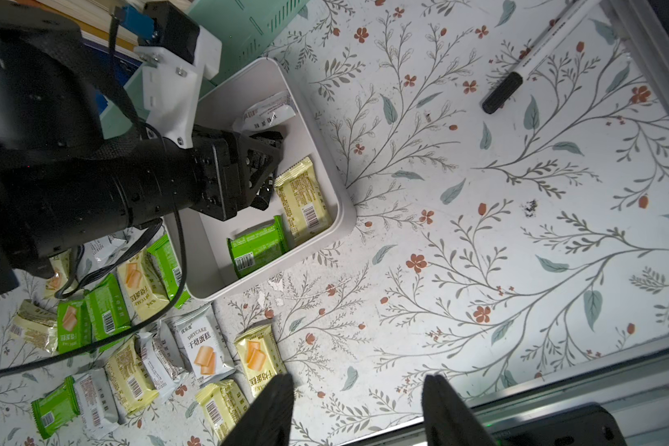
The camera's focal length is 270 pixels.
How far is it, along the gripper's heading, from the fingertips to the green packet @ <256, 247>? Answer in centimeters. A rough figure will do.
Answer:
21 cm
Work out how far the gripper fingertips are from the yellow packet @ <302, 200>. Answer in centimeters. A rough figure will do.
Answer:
23 cm
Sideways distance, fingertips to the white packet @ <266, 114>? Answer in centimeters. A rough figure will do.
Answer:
11 cm to the left
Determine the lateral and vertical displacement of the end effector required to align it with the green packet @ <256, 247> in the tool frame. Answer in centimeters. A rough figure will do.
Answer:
12 cm to the left, 7 cm down
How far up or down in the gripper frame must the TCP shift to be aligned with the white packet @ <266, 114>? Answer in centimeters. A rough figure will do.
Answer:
6 cm up
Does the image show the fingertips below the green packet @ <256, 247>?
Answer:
yes
